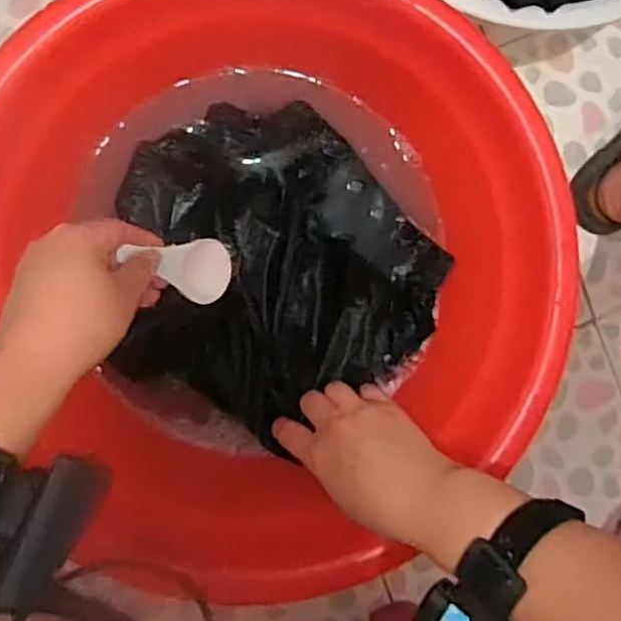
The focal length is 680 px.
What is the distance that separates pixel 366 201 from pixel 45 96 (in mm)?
295

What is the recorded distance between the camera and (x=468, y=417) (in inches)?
23.54

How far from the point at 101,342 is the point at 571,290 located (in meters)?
0.36

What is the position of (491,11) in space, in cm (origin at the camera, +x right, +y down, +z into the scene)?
(14.6, -24.1, 51.1)

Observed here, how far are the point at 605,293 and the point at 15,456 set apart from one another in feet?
1.99

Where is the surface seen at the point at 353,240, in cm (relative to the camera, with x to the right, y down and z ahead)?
(4.1, -7.1, 63.3)

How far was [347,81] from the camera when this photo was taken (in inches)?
23.80

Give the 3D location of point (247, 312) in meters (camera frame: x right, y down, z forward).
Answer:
(-0.054, -0.004, 0.602)

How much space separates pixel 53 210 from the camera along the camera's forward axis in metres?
0.55

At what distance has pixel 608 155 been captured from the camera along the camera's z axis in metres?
0.68

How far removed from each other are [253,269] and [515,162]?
0.24 m

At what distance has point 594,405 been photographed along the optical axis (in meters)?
0.74

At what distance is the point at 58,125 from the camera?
516 mm

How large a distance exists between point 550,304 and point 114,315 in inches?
13.39

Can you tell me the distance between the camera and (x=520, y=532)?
403 mm

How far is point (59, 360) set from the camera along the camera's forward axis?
1.193 feet

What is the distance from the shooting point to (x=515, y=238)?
0.57 m
